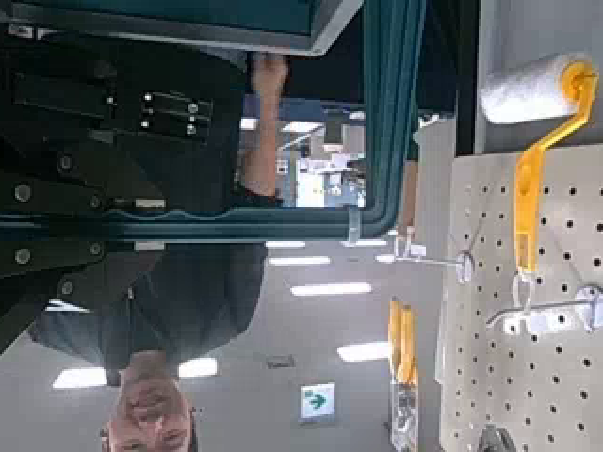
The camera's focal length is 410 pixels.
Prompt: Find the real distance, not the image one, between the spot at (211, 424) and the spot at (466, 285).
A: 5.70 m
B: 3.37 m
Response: B

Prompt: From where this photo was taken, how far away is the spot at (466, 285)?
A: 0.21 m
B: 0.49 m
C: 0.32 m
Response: B

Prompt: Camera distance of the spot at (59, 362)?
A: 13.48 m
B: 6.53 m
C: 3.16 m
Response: C

